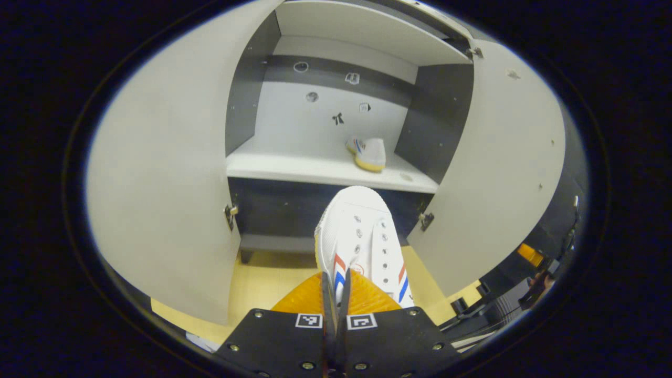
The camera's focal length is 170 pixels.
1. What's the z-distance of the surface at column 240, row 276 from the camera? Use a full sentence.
From the lens, the surface at column 240, row 276 is about 12.2 inches away.
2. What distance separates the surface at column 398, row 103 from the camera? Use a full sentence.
The surface at column 398, row 103 has a depth from the camera of 16.7 inches.
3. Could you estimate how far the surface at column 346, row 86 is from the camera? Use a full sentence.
In camera coordinates, the surface at column 346, row 86 has a depth of 14.5 inches.
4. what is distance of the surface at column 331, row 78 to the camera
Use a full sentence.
The distance between the lens and the surface at column 331, row 78 is 13.7 inches.
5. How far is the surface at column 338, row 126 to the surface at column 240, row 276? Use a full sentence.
The actual distance between the surface at column 338, row 126 and the surface at column 240, row 276 is close to 20.4 inches.
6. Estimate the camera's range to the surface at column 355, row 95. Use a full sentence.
The surface at column 355, row 95 is at a depth of 15.2 inches.
